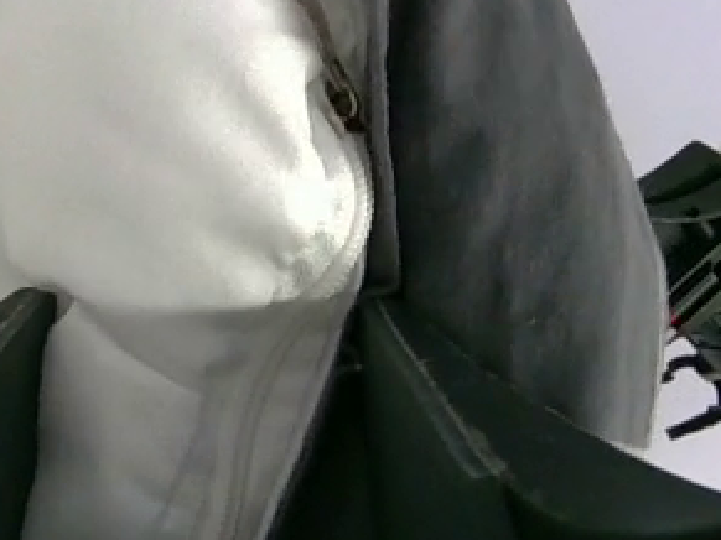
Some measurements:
the spot at pixel (397,318) → the pillow near (132,139) length (mm): 43
depth of the spot at pixel (538,323) (mm): 141
measured depth of the spot at pixel (315,506) (mm): 139
the pillow near (132,139) distance from lens (mm): 128
the spot at pixel (615,179) distance from lens (mm): 150
